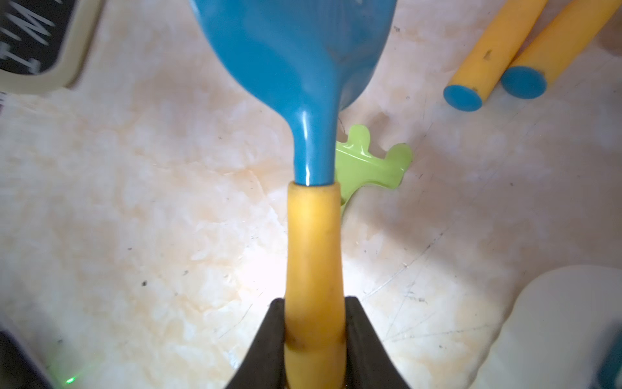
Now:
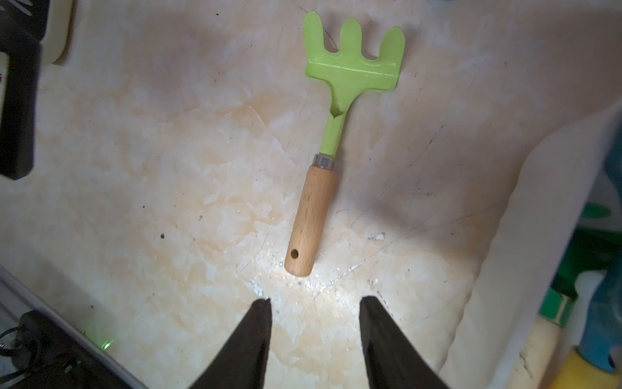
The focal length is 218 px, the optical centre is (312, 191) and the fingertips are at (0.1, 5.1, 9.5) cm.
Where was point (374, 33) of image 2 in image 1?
[385, 126]
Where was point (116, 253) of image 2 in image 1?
[94, 290]
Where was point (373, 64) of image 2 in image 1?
[379, 161]
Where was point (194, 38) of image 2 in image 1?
[205, 92]
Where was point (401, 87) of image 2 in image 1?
[405, 185]
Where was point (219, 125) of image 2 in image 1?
[218, 184]
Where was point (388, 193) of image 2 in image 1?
[380, 289]
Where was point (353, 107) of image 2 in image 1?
[354, 196]
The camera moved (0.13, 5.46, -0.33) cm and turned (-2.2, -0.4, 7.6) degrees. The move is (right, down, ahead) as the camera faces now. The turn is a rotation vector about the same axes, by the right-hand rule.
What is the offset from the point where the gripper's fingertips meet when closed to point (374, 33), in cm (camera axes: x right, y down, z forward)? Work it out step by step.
In image 1: (385, 126)
Lens distortion: small, but non-square pixels can throw off triangulation
Depth ≈ 17.1 cm
Right of the camera ≈ 4.9 cm
Down from the camera ≈ -11.6 cm
Offset = (right, down, depth) − fingertips = (4.9, -11.6, 17.1) − (0.1, 5.1, 9.5) = (4.8, -16.7, 7.6) cm
Between the fingers? no
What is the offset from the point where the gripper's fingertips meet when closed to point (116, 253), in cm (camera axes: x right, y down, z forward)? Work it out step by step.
In image 1: (94, 290)
Lens distortion: small
With the camera's turn undone = (94, 290) rotated by (2.2, 0.4, -7.6) degrees = (115, 306)
Shift in y = 306 − 253 = 53 px
Pixels from centre = 306 − 191 = 115 px
Depth = (focal length × move down − pixels from centre × move ahead) ÷ shift = (218 × 5.46 − 115 × (-0.33)) ÷ 53 = (1190.28 − (-37.95)) ÷ 53 = 1228.23 ÷ 53 = 23.2 cm
Right of the camera ≈ -21.0 cm
Down from the camera ≈ 6.1 cm
Offset = (right, down, depth) − fingertips = (-21.0, 6.1, 23.2) − (0.1, 5.1, 9.5) = (-21.1, 1.0, 13.7) cm
Between the fingers? no
